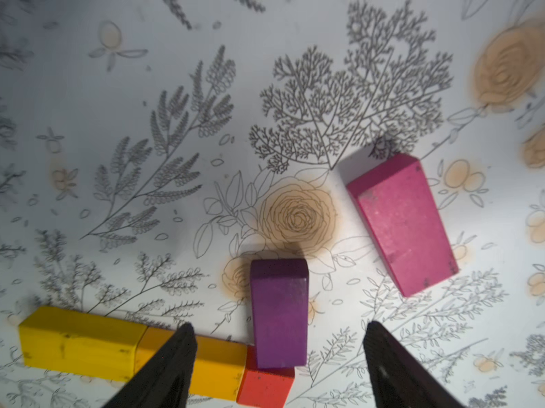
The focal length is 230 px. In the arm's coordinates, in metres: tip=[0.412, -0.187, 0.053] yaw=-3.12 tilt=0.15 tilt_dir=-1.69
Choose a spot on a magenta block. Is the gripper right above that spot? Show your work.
Magenta block: pixel (391, 191)
Going straight down, the gripper lands at: (277, 300)
Offset right in the image ~ 0.046 m
Offset up in the image ~ 0.052 m
Image right, in the arm's axes = (cos(yaw), sin(yaw)) = (cos(-3.12), sin(-3.12)) = (-1.000, -0.022)
Image up, in the arm's axes = (-sin(yaw), cos(yaw)) = (0.022, -1.000)
Move = offset right * image right + offset up * image up = 0.046 * (-1.000, -0.022) + 0.052 * (0.022, -1.000) = (-0.045, -0.053) m
Target = tip + move = (0.412, -0.187) + (-0.045, -0.053) = (0.367, -0.240) m
Length of the move = sqrt((-0.045)**2 + (-0.053)**2) = 0.070 m
Lined up (within 0.02 m)? 0.070 >= 0.02, so no
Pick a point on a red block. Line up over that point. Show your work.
Red block: pixel (266, 386)
Going straight down, the gripper lands at: (277, 300)
Offset right in the image ~ -0.007 m
Offset up in the image ~ -0.059 m
Image right, in the arm's axes = (cos(yaw), sin(yaw)) = (cos(-3.12), sin(-3.12)) = (-1.000, -0.022)
Image up, in the arm's axes = (-sin(yaw), cos(yaw)) = (0.022, -1.000)
Move = offset right * image right + offset up * image up = -0.007 * (-1.000, -0.022) + (-0.059) * (0.022, -1.000) = (0.006, 0.059) m
Target = tip + move = (0.412, -0.187) + (0.006, 0.059) = (0.418, -0.128) m
Length of the move = sqrt(0.006**2 + 0.059**2) = 0.059 m
Lined up before moving (within 0.02 m)? 0.059 >= 0.02, so no
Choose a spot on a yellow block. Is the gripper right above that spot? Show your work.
Yellow block: pixel (68, 340)
Going straight down, the gripper lands at: (277, 300)
Offset right in the image ~ -0.111 m
Offset up in the image ~ -0.025 m
Image right, in the arm's axes = (cos(yaw), sin(yaw)) = (cos(-3.12), sin(-3.12)) = (-1.000, -0.022)
Image up, in the arm's axes = (-sin(yaw), cos(yaw)) = (0.022, -1.000)
Move = offset right * image right + offset up * image up = -0.111 * (-1.000, -0.022) + (-0.025) * (0.022, -1.000) = (0.110, 0.027) m
Target = tip + move = (0.412, -0.187) + (0.110, 0.027) = (0.522, -0.160) m
Length of the move = sqrt(0.110**2 + 0.027**2) = 0.113 m
Lined up (within 0.02 m)? 0.113 >= 0.02, so no
